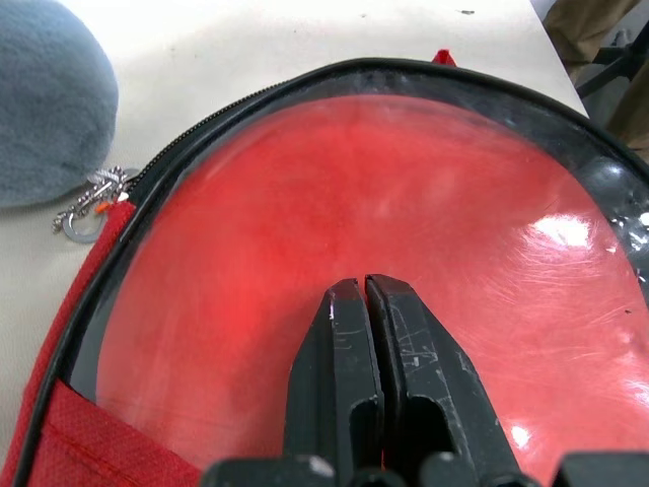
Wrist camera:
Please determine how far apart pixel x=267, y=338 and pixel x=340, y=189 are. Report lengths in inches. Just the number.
2.1
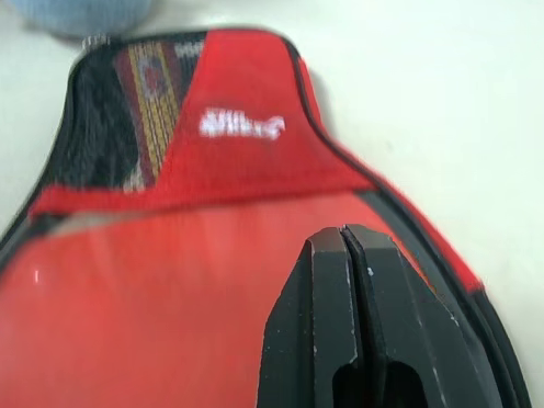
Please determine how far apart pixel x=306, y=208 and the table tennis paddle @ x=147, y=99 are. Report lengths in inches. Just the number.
3.5
